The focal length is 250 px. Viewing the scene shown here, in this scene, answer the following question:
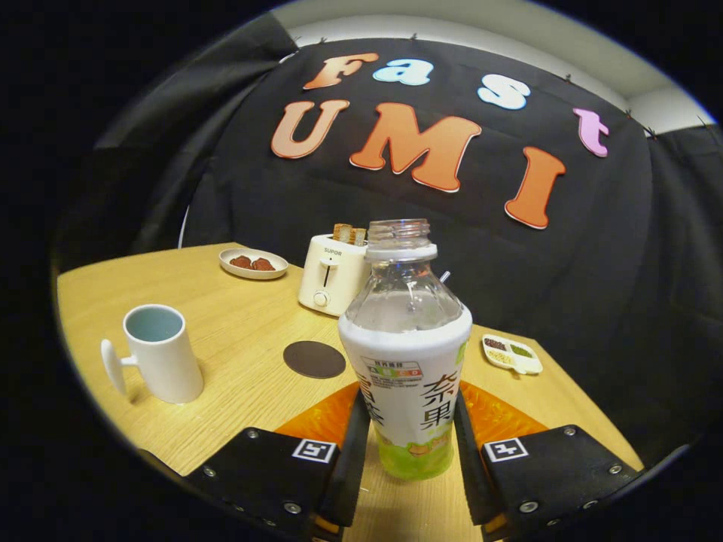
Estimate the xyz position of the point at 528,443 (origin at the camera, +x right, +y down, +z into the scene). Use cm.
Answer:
(5.4, 7.1, 5.0)

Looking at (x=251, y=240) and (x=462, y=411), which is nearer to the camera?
(x=462, y=411)

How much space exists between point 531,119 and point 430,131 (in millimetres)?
367

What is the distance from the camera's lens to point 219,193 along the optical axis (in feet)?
2.870

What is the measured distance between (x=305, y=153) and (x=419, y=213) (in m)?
0.458

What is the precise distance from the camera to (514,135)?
54.4 cm

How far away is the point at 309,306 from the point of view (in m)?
0.478

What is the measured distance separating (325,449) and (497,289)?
704mm

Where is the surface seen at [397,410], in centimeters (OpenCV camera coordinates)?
(1.3, 7.1, 9.2)

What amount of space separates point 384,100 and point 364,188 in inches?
15.07

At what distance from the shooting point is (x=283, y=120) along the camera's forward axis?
749 mm

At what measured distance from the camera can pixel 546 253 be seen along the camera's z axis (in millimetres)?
579

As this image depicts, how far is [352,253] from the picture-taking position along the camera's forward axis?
1.509ft

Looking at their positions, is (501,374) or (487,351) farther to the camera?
(487,351)

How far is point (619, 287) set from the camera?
0.502 meters

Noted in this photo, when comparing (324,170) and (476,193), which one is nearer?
(476,193)

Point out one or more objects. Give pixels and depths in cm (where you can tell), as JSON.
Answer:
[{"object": "round dark coaster", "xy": [315, 359], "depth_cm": 33.0}, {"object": "white cup", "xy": [158, 354]}, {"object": "uncapped clear bottle", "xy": [406, 354]}, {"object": "wooden table", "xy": [240, 413], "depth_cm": 19.7}, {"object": "small plate", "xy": [253, 263], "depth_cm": 62.7}, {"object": "white toaster", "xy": [331, 273], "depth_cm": 46.5}]

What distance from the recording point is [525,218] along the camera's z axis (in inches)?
22.91
